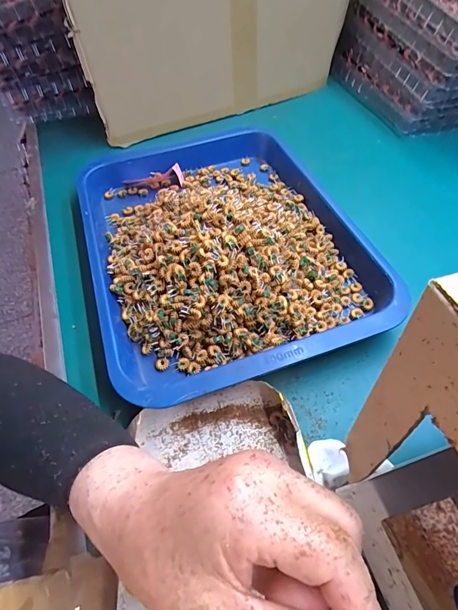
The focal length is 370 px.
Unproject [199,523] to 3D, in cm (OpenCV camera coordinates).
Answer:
(-1.2, 8.6, 14.5)

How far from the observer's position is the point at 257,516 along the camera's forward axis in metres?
0.140

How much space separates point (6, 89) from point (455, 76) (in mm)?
683

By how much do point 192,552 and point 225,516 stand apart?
2.1 centimetres

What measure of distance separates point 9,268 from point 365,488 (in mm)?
1557

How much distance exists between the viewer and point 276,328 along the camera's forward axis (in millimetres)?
360

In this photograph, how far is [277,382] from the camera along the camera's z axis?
13.78 inches

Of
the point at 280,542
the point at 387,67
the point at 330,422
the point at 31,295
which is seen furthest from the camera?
the point at 31,295

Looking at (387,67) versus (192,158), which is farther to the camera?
(387,67)

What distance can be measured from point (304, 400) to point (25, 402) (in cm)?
22.6

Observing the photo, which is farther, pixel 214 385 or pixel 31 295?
pixel 31 295

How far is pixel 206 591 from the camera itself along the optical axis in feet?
0.478

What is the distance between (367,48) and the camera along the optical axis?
25.52 inches

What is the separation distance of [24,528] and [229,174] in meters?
0.484

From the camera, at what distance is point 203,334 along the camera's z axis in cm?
36.0

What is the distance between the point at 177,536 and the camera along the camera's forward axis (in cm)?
15.0

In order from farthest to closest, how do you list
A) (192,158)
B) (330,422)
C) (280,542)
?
(192,158) > (330,422) > (280,542)

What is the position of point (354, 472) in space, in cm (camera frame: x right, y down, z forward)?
(7.9, 10.5, 23.3)

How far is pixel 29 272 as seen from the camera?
1415 mm

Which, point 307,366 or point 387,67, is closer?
point 307,366

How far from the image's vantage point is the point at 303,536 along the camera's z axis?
0.137m

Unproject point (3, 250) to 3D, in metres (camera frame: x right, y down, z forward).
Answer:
(-0.925, -0.221, 1.518)

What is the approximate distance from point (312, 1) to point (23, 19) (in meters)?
0.439
